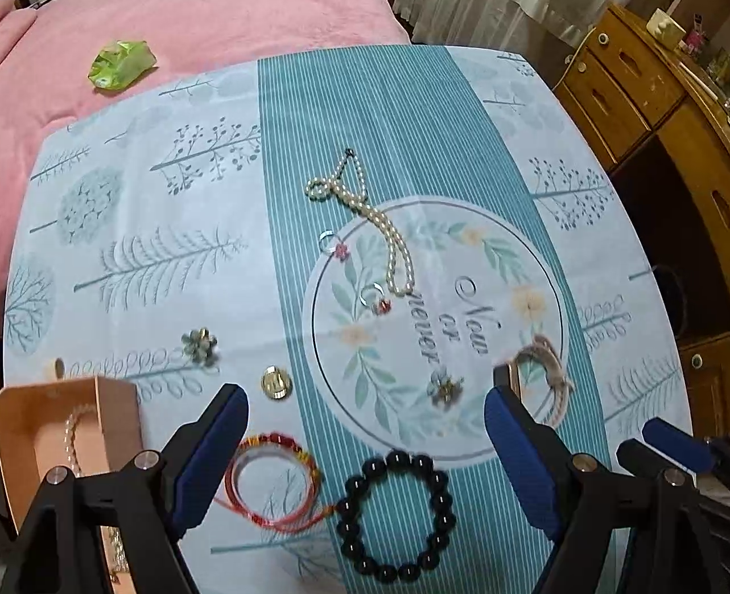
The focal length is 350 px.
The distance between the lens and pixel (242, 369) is 21.9 cm.
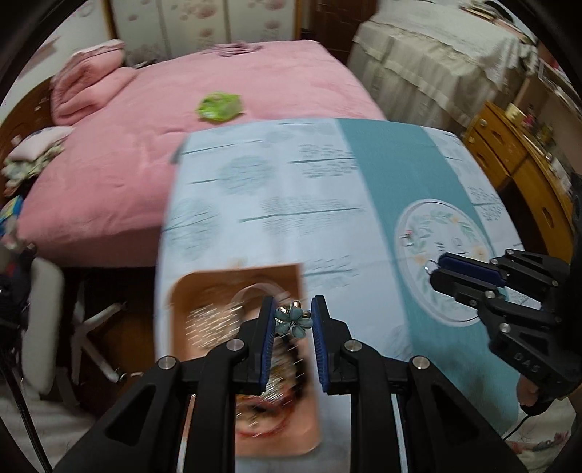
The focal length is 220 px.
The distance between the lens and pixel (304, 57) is 94.8 cm.
